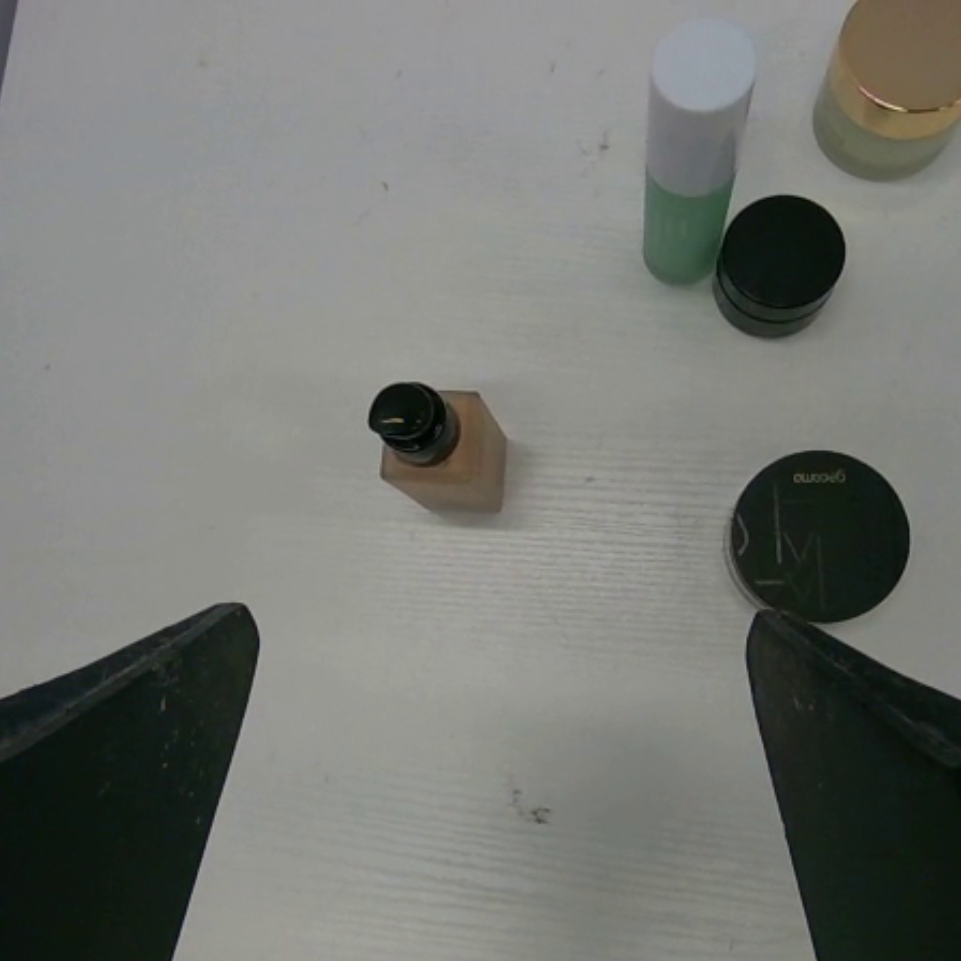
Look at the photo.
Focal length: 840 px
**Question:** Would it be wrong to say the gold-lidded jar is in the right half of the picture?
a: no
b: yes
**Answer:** a

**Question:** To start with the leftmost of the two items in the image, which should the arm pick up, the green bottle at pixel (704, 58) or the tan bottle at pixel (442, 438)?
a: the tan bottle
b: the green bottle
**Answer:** a

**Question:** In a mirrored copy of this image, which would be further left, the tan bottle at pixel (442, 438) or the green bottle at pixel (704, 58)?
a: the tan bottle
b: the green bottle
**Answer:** b

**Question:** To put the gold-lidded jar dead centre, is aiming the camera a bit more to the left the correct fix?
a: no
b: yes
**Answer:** a

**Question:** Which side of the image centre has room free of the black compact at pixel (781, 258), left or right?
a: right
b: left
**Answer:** b

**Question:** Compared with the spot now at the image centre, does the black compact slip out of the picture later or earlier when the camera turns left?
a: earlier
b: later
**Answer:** a

